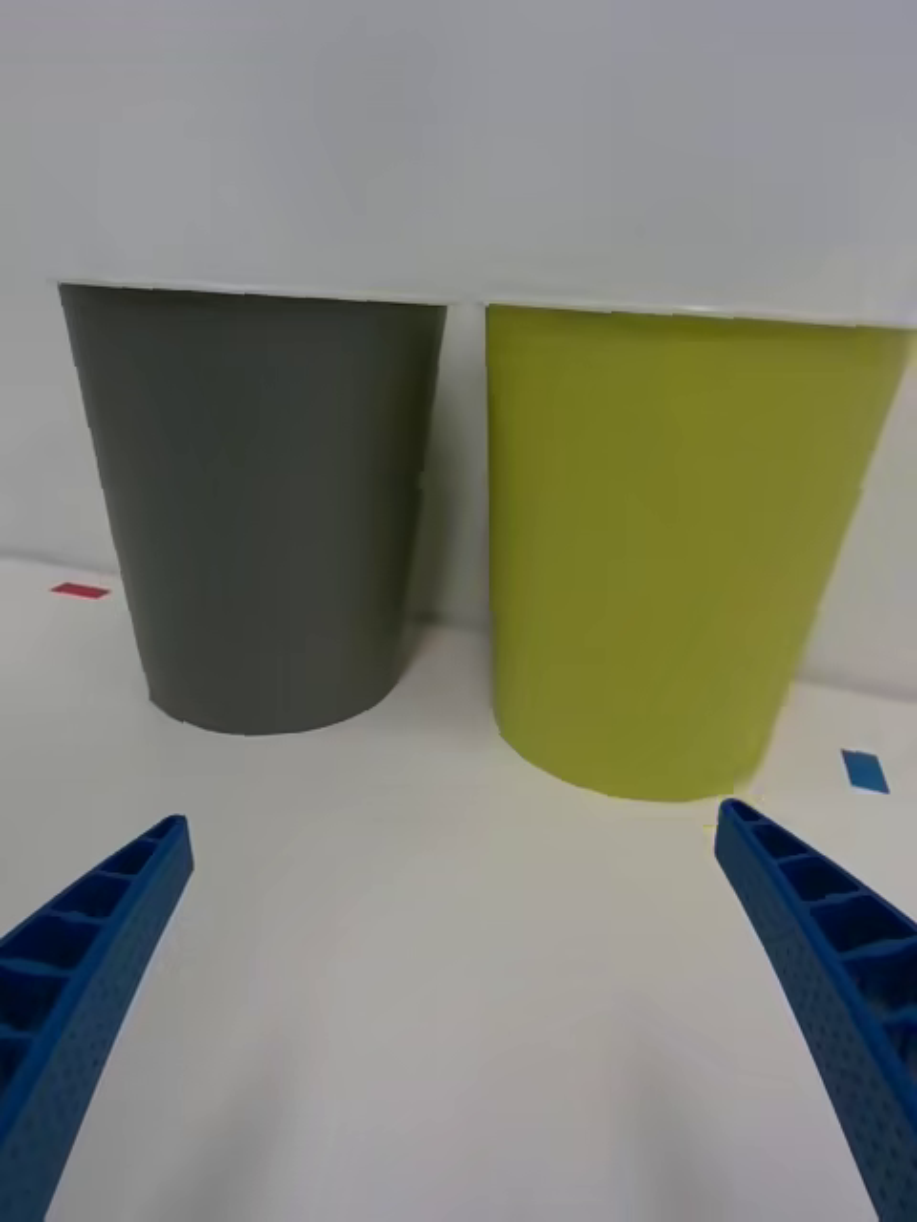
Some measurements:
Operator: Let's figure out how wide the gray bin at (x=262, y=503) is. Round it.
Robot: Something like 16 centimetres.
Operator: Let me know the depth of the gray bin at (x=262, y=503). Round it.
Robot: It's 36 centimetres away.
